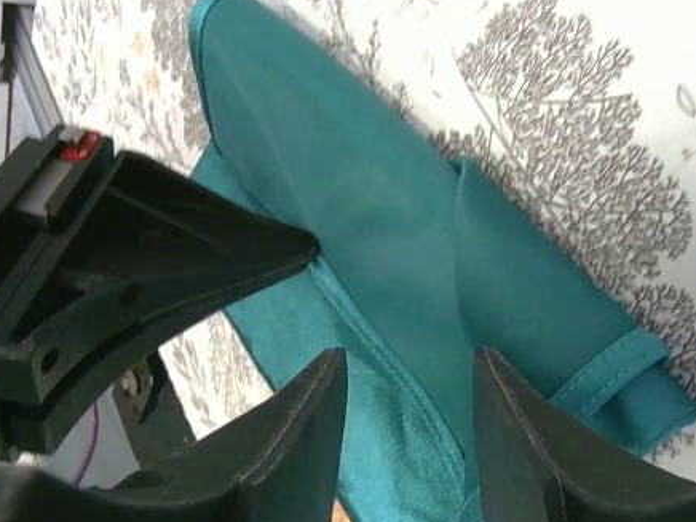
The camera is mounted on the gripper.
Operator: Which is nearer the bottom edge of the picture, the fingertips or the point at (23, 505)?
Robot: the point at (23, 505)
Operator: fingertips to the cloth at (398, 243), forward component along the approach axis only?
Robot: 6.6 cm
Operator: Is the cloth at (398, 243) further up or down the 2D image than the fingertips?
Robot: up
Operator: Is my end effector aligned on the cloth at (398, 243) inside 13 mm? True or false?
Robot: false
